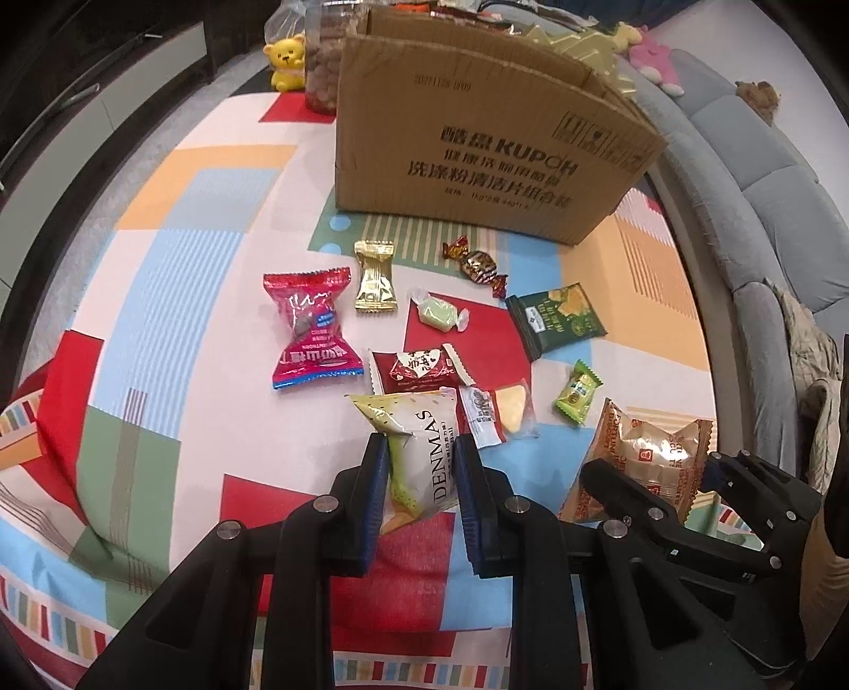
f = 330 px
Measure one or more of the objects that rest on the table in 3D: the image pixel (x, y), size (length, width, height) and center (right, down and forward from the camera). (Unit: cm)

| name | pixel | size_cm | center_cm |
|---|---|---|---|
| pink snack packet | [318, 348] | [6.6, 5.6, 3.3] | [-7.1, -1.1, 19.6] |
| green snack packet | [574, 401] | [4.3, 2.9, 1.5] | [11.8, 3.7, 22.9] |
| brown twist-wrapped candy | [478, 266] | [5.9, 2.0, 1.9] | [4.0, -5.9, 24.7] |

